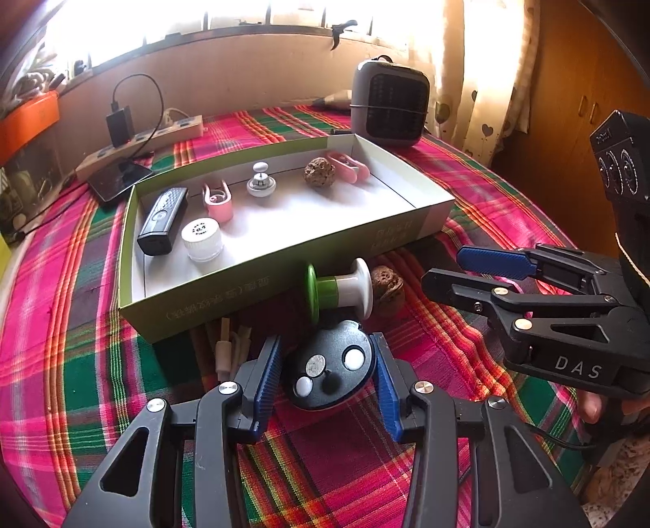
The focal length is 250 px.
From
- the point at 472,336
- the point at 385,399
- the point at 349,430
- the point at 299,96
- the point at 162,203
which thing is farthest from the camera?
the point at 299,96

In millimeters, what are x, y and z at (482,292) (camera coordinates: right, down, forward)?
(77, 8, 105)

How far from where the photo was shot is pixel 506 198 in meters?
0.29

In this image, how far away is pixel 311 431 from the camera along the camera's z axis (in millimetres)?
101

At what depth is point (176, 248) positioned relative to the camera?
16.4 cm

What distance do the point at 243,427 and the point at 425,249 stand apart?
0.574 ft

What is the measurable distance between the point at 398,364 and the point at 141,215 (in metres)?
0.23

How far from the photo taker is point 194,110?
0.41 m

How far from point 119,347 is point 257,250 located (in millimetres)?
117

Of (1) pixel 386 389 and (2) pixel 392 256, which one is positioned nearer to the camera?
(1) pixel 386 389

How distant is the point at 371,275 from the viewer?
0.442 feet

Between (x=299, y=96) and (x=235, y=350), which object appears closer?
(x=235, y=350)

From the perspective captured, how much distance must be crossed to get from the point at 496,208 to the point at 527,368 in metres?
0.27

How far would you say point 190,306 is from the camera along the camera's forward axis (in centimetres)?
11.3

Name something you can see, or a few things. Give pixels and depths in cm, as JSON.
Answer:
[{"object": "worktop", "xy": [479, 191], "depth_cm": 28.2}, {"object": "dark round disc", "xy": [331, 376], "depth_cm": 9.9}, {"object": "green box", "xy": [284, 260], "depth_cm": 12.8}, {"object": "green-and-white spool", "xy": [339, 291], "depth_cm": 12.7}]

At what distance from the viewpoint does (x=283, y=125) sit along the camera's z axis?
37.4cm

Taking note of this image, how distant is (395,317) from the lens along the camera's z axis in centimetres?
14.6

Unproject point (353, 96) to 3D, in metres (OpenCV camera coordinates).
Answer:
(0.039, -0.249, 0.281)
